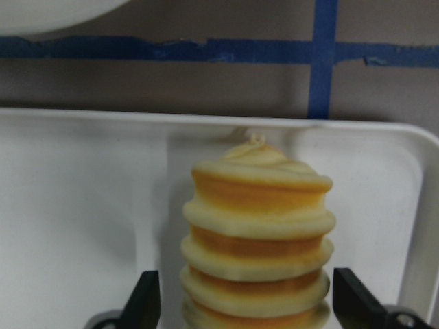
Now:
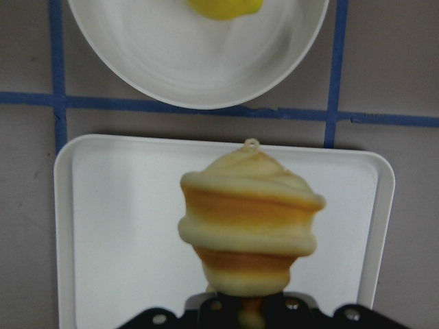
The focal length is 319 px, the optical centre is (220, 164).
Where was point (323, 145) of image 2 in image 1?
[307, 113]
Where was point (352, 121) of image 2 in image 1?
[367, 63]
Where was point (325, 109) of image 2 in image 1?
[309, 38]
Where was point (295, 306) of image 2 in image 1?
on the gripper
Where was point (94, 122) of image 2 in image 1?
out of view
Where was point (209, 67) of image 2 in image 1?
out of view
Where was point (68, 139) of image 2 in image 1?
out of view
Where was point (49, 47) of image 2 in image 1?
out of view
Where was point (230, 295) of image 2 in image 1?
moved
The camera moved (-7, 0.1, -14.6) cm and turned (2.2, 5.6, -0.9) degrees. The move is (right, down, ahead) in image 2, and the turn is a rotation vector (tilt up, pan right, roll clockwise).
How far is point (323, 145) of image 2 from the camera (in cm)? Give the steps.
In image 1: (307, 113)
Lens distortion: small
With the camera's turn undone = (307, 113) rotated by (-2.2, -5.6, 0.9) degrees = (275, 128)
Disparity in x = 275 - 323 = -48 px
Pixels from centre = 275 - 220 = 55 px
Depth = (focal length × move right - pixels from centre × move ahead) / disparity = (319 × (-7) - 55 × (-14.6)) / (-48) = (-2233 - (-803)) / (-48) = -1430 / (-48) = 29.8 cm
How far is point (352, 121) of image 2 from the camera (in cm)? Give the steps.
In image 1: (367, 63)
Lens distortion: small
With the camera's turn undone = (367, 63) rotated by (-2.2, -5.6, 0.9) degrees = (331, 82)
Disparity in y = 82 - 121 = -39 px
Pixels from centre = 82 - 164 = -82 px
Depth = (focal length × move down - pixels from centre × move ahead) / disparity = (319 × 0.1 - (-82) × (-14.6)) / (-39) = (31.9 - 1197.2) / (-39) = -1165.3 / (-39) = 29.9 cm
